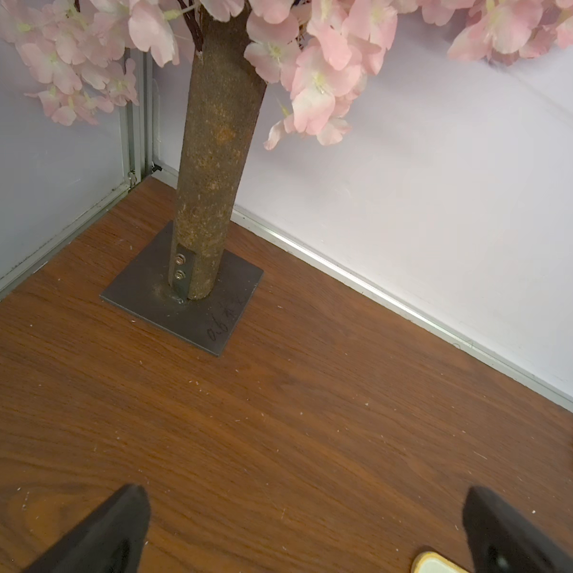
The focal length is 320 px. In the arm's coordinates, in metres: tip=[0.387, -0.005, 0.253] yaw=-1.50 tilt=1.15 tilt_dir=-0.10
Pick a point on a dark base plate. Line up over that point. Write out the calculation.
Dark base plate: at (187, 297)
Where the gripper would land: (204, 542)
Offset right in the image ≈ -0.061 m
Offset up in the image ≈ 0.224 m
Image right, in the arm's axes = (cos(yaw), sin(yaw)) = (cos(-1.50), sin(-1.50)) = (0.071, -0.997)
Image up, in the arm's axes = (-sin(yaw), cos(yaw)) = (0.997, 0.071)
Move = offset right × image right + offset up × image up = -0.061 × (0.071, -0.997) + 0.224 × (0.997, 0.071) = (0.219, 0.077) m
New position = tip + move = (0.387, -0.005) + (0.219, 0.077) = (0.606, 0.072) m
Length of the move = √(0.219² + 0.077²) = 0.232 m
Lined up before moving (within 0.02 m)? 0.232 ≥ 0.02, so no
